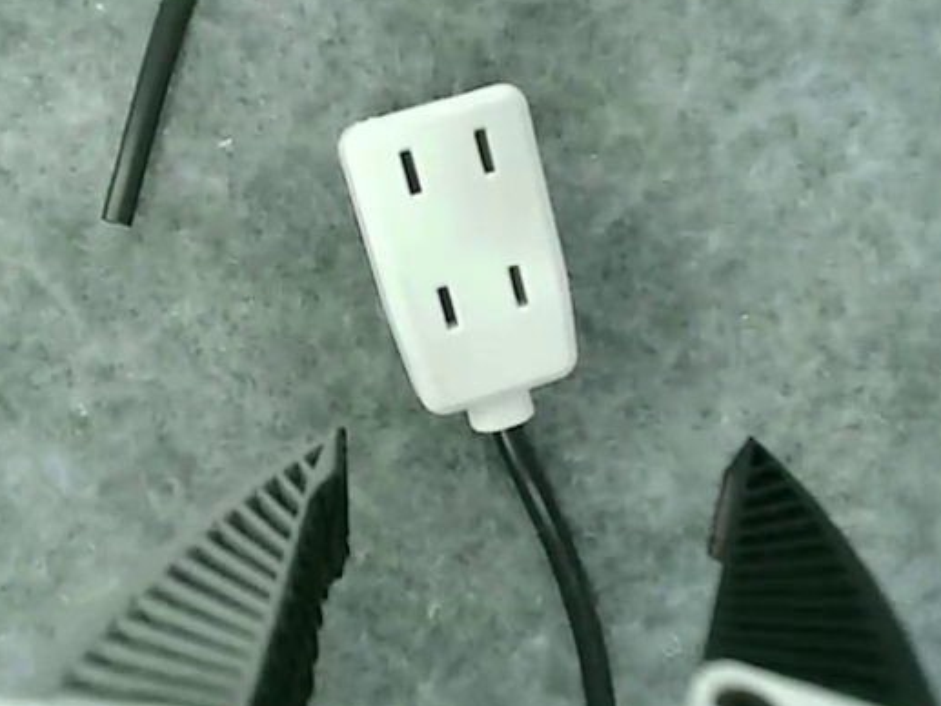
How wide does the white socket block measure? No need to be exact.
3 cm

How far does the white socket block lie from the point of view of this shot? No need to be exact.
13 cm

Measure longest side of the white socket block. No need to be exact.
6 cm

